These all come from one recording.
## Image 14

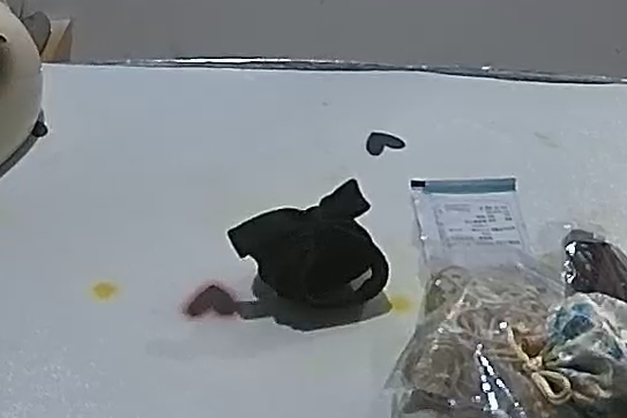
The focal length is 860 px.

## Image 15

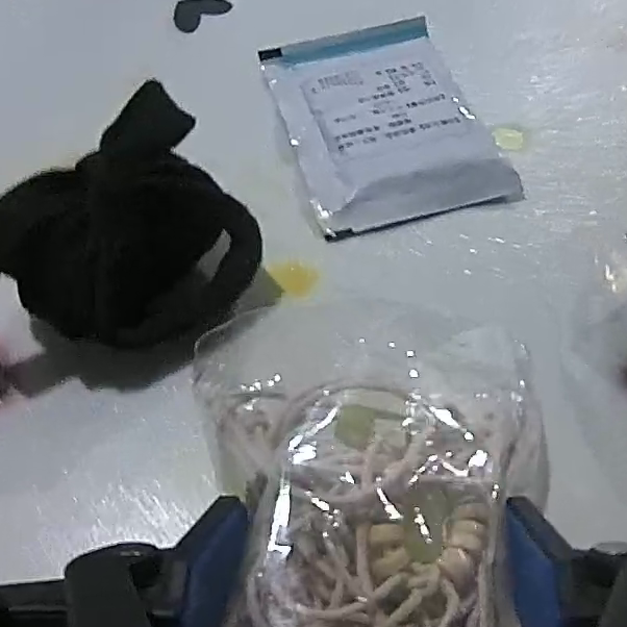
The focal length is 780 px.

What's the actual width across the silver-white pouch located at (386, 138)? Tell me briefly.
The silver-white pouch located at (386, 138) measures 65 mm across.
